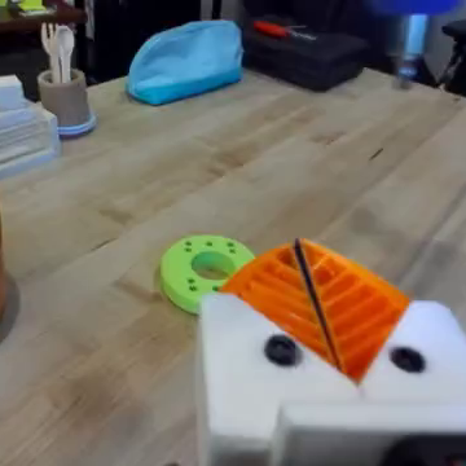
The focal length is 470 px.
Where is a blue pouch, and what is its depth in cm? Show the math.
Pixel: (188, 58)
Edge pixels: (174, 27), (192, 94)
Apparent size = sqrt((192 - 174)**2 + (94 - 27)**2) = 69 px
Real size ~ 10.0 cm
Depth = focal length * real size / apparent size = 470 * 10.0 / 69 = 68.1 cm
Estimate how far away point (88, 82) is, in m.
2.822
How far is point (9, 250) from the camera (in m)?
0.429
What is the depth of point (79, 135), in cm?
61.6
